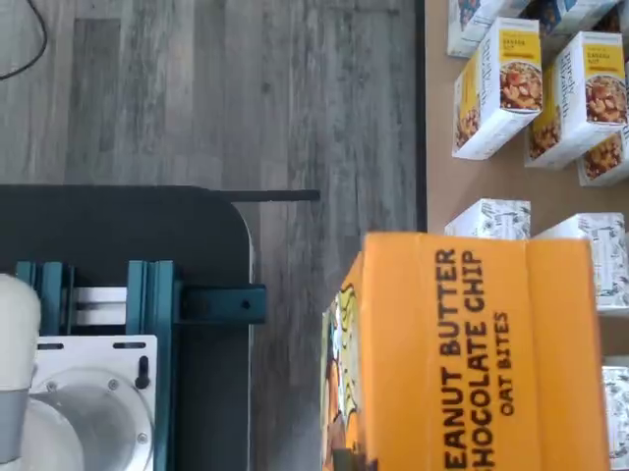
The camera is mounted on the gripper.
Ranking the point at (459,163) and the point at (55,261) by distance from the camera, which comes out farther? Reply in plain English.
Answer:
Out of the point at (459,163) and the point at (55,261), the one further from the camera is the point at (459,163).
50 cm — is the point at (328,236) closer than that to the camera?
Answer:
No.
Along the viewing direction, how far away is the point at (67,276) in centimetres? Reply in plain English.
Answer:
From where the picture was taken, the point at (67,276) is about 61.0 cm away.
In the actual world, the point at (360,213) is how far from the point at (328,236) in centimetres? Reply in plain English.
Answer:
A straight line from the point at (360,213) to the point at (328,236) would be 7.0 cm long.
Give me the range from the camera to the point at (17,92). Measure in centimetres. Reply in plain English.
Answer:
The depth of the point at (17,92) is 103.8 cm.
Check whether the point at (360,213) lies at a greater depth than the point at (604,27).
Answer:
Yes.
